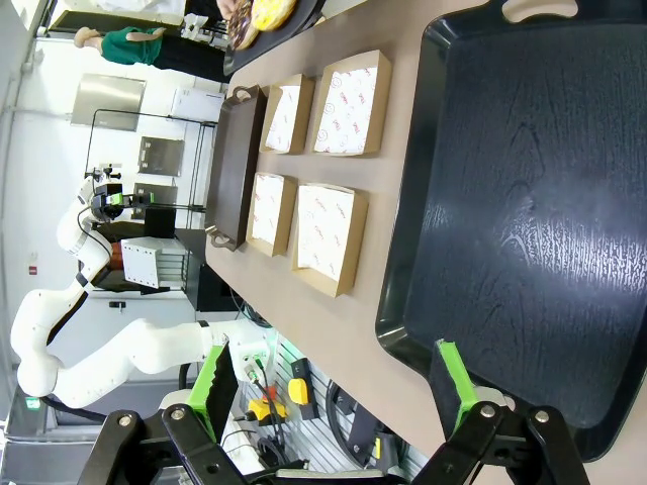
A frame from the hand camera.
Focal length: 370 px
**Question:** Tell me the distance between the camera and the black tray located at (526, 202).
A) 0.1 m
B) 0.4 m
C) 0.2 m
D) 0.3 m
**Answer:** D) 0.3 m

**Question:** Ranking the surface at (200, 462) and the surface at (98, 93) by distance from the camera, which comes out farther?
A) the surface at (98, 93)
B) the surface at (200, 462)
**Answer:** A) the surface at (98, 93)

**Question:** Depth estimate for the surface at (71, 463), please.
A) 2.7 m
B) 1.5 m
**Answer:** A) 2.7 m

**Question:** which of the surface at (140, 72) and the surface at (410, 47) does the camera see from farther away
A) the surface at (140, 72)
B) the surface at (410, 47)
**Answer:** A) the surface at (140, 72)

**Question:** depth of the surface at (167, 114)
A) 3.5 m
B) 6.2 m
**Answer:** A) 3.5 m

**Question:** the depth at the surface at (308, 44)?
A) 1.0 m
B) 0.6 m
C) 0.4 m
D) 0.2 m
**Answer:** B) 0.6 m

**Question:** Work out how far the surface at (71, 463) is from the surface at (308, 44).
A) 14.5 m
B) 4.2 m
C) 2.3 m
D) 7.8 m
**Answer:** B) 4.2 m

